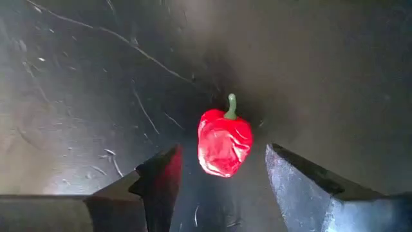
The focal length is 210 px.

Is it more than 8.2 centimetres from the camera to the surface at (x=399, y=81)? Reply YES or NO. YES.
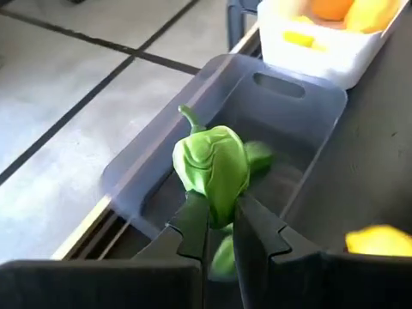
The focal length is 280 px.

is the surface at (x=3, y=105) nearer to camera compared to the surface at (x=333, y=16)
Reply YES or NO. NO.
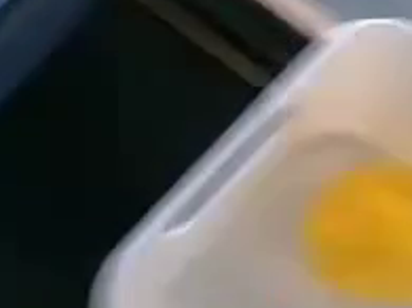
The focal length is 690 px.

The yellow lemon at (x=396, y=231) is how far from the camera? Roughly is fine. 23 centimetres.
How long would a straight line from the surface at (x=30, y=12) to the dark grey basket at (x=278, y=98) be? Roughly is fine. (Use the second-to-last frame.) 326 centimetres.
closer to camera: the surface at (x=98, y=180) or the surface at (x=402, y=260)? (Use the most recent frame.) The surface at (x=402, y=260).
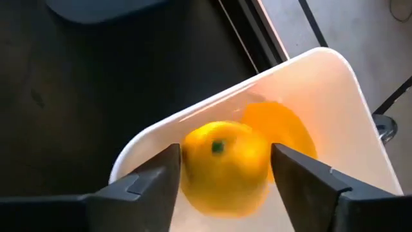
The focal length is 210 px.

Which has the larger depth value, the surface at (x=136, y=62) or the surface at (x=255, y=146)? The surface at (x=136, y=62).
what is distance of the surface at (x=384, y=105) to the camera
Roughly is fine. 170 centimetres.
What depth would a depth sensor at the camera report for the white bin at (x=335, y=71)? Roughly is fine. 12 centimetres.
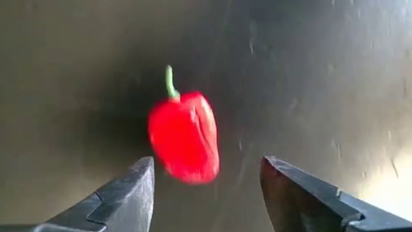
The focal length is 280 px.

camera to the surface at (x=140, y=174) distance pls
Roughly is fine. 8 centimetres.
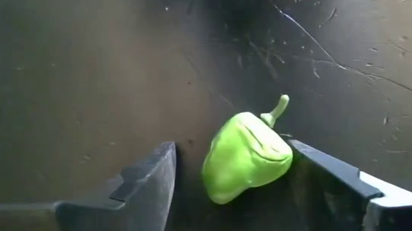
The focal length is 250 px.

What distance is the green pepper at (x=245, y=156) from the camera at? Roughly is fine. 9 centimetres.
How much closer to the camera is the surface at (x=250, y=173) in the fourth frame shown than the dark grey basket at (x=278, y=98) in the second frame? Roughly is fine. 25 centimetres.
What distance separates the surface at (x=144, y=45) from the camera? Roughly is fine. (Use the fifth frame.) 12 centimetres.
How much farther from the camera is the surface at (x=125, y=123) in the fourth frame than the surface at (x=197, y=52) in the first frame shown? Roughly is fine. 4 centimetres.
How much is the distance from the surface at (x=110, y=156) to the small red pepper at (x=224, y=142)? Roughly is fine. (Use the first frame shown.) 7 centimetres.
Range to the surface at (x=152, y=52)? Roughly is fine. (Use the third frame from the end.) 16 centimetres.
